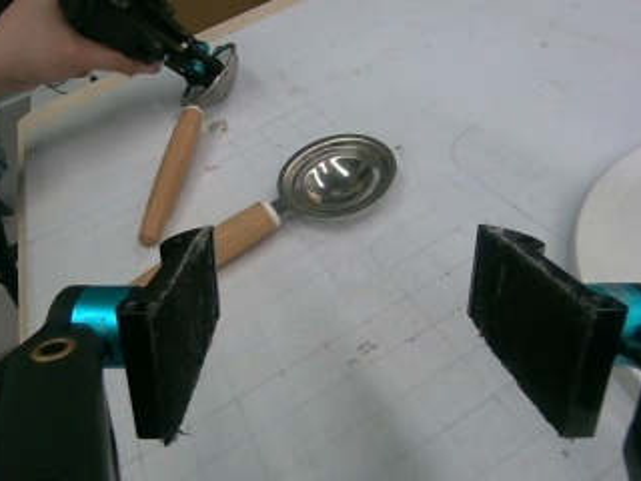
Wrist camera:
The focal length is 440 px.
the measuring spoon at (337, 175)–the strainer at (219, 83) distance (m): 0.17
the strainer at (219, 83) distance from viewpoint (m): 0.38
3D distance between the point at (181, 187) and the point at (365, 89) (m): 0.16
